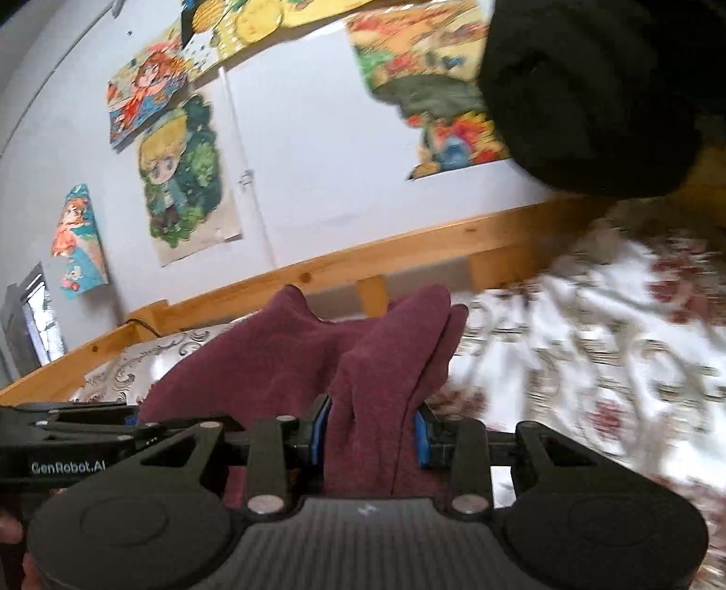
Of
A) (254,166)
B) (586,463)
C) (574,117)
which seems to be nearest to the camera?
(586,463)

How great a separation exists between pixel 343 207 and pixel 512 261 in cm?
31.6

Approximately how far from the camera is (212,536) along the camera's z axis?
4.2 cm

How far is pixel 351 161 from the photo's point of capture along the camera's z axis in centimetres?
61.1

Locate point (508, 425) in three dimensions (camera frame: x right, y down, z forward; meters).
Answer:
(0.137, 0.122, 0.291)

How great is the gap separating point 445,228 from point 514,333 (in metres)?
0.22

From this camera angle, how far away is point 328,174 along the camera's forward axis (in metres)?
0.63

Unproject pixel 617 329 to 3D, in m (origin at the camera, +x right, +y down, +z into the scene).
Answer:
(0.263, 0.031, 0.287)

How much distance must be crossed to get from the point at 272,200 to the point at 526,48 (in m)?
0.54

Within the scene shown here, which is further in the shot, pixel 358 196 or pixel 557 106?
pixel 358 196

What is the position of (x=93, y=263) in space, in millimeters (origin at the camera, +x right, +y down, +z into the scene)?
(-704, -97, 705)

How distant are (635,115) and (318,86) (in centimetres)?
55.5

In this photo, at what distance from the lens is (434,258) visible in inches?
21.60

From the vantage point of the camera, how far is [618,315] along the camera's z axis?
295 mm

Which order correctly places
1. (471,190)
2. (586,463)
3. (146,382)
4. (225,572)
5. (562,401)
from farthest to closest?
1. (471,190)
2. (146,382)
3. (562,401)
4. (586,463)
5. (225,572)

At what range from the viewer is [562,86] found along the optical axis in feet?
0.77

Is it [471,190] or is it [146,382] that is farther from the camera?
[471,190]

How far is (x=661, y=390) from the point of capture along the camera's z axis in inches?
8.34

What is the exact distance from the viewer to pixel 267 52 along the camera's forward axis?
58.0cm

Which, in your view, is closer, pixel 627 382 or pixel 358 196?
pixel 627 382

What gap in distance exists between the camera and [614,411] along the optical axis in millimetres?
242

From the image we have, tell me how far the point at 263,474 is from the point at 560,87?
1.137ft

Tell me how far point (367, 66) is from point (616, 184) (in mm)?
489
